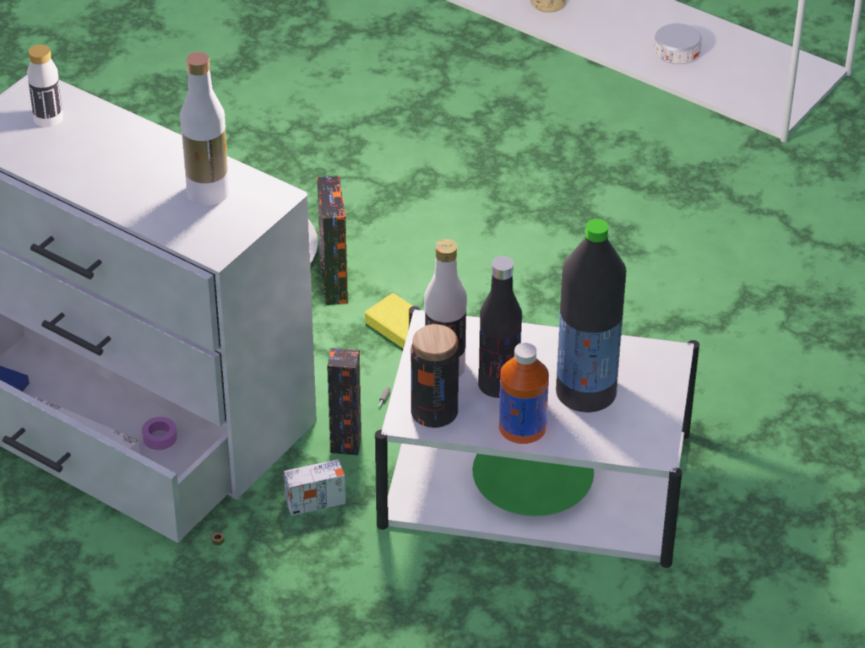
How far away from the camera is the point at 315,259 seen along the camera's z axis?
389.1 centimetres

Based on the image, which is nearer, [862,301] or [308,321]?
[308,321]

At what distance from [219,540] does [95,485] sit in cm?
20.4

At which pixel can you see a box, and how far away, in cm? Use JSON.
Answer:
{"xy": [332, 240], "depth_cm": 371.5}

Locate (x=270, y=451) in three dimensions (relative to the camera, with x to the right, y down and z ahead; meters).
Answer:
(-0.241, 0.191, 3.528)

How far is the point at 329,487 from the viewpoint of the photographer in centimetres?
345.7

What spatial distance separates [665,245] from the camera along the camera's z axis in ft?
12.863

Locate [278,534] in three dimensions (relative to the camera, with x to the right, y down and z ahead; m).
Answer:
(-0.224, 0.307, 3.447)

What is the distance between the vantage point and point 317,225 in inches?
155.63

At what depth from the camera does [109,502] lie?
3.469m

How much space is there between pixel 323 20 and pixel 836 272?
43.62 inches

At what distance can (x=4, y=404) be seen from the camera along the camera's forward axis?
348.3 cm

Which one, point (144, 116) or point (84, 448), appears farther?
point (144, 116)

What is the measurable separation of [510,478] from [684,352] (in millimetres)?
318

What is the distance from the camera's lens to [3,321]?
3675mm

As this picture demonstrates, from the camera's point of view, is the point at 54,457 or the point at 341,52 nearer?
the point at 54,457

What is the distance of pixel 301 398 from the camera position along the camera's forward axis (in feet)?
11.632

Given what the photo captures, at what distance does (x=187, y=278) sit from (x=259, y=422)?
12.88 inches
